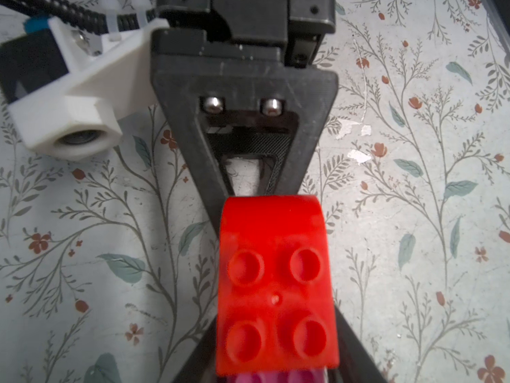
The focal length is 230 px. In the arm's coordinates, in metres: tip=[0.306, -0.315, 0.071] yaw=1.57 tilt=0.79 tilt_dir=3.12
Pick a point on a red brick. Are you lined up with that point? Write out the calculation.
Red brick: at (274, 281)
Spot straight below the gripper: (277, 313)
Error right in the picture ≈ -0.002 m
Error up in the picture ≈ 0.014 m
Picture right, in the arm's axes = (cos(yaw), sin(yaw)) = (cos(1.57), sin(1.57)) = (0.001, 1.000)
Picture up, in the arm's axes = (-sin(yaw), cos(yaw)) = (-1.000, 0.001)
Move = error right · picture right + error up · picture up = -0.002 · (0.001, 1.000) + 0.014 · (-1.000, 0.001) = (-0.014, -0.002) m
Goal = tip + move = (0.306, -0.315) + (-0.014, -0.002) = (0.292, -0.317) m
Distance to move = √((-0.014)² + (-0.002)²) = 0.014 m
Lined up (within 0.02 m)? 0.014 < 0.02, so yes
